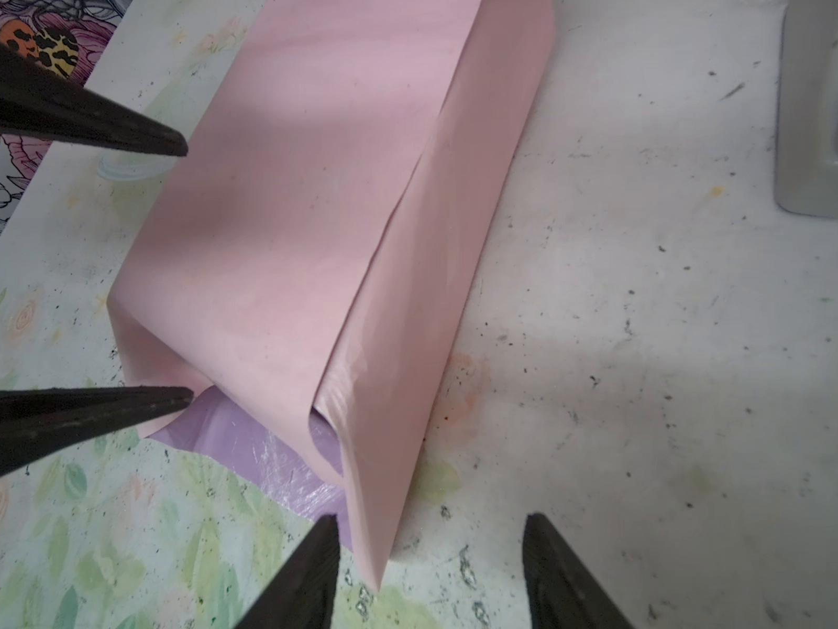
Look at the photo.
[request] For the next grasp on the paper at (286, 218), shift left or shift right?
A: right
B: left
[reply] B: left
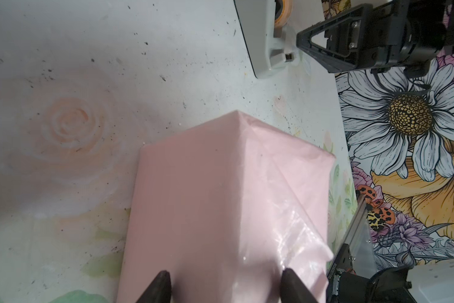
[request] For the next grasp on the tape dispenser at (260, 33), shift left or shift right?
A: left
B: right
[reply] B: right
